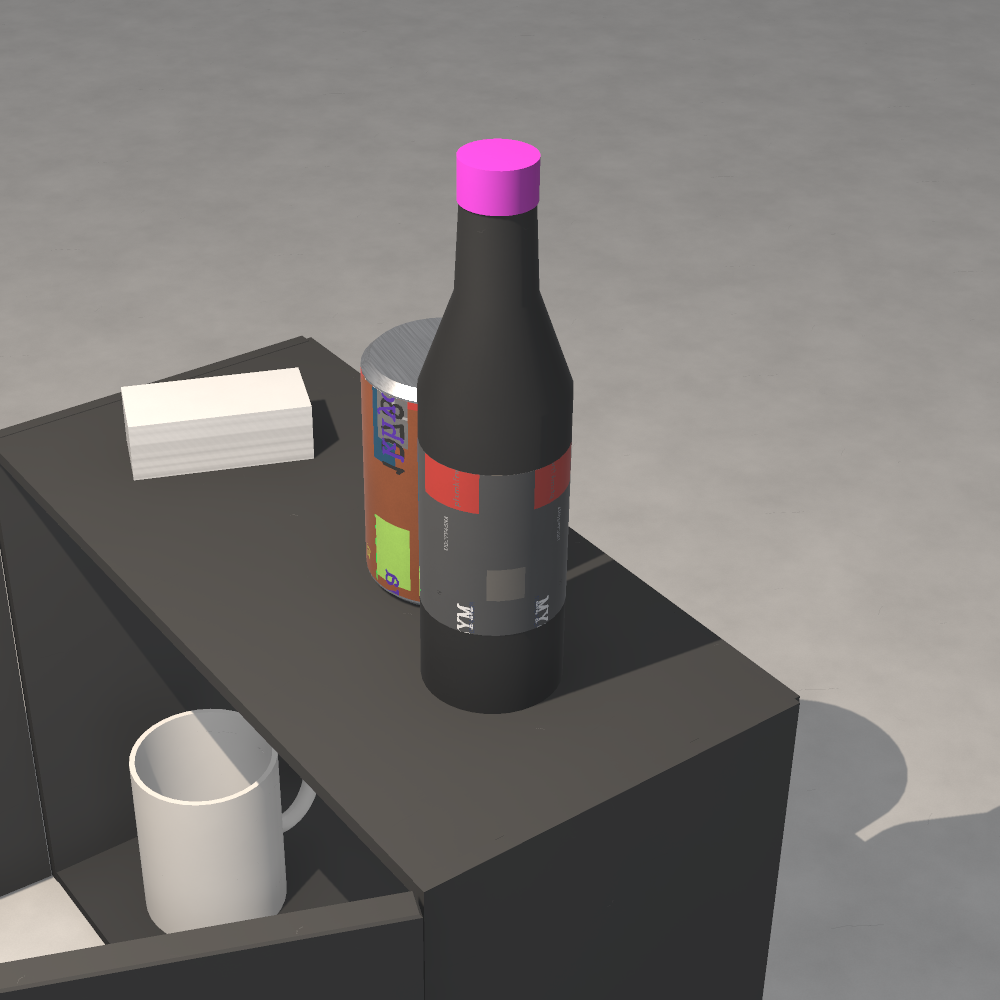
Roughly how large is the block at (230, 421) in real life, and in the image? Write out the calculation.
True size ≈ 8.9 cm
Endpoints: (126, 433), (311, 413)
Apparent size = sqrt((311 - 126)^2 + (433 - 413)^2) = 186 px
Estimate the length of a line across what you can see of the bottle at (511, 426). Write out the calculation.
True size ≈ 5.8 cm
Endpoints: (418, 426), (571, 426)
Apparent size = 571 - 418 = 153 px
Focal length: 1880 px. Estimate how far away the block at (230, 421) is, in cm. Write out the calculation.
Depth = focal length * true size / apparent size = 1880 * 8.9 / 186 = 90.0 cm
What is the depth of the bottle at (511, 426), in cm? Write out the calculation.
Depth = focal length * true size / apparent size = 1880 * 5.8 / 153 = 71.3 cm
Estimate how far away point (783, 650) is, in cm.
130.4
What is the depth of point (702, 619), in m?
1.334
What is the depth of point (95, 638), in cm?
104.1
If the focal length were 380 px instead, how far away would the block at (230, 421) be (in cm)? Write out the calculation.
Depth = focal length * true size / apparent size = 380 * 8.9 / 186 = 18.2 cm
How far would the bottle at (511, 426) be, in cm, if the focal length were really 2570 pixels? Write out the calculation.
Depth = focal length * true size / apparent size = 2570 * 5.8 / 153 = 97.4 cm
